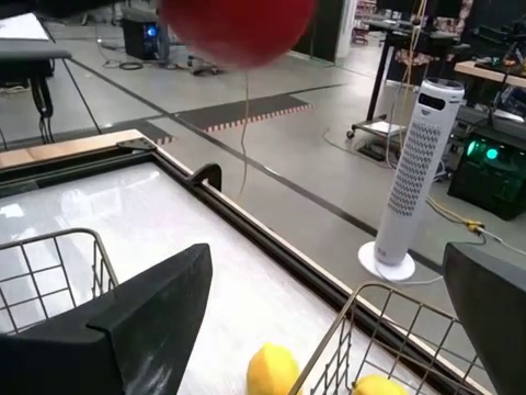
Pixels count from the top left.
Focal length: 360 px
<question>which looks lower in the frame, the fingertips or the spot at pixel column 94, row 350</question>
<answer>the spot at pixel column 94, row 350</answer>
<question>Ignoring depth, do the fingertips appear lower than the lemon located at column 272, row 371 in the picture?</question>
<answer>no</answer>
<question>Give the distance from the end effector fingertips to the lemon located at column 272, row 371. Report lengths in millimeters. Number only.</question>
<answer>268</answer>
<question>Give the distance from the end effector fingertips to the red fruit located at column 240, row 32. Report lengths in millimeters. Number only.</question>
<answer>95</answer>
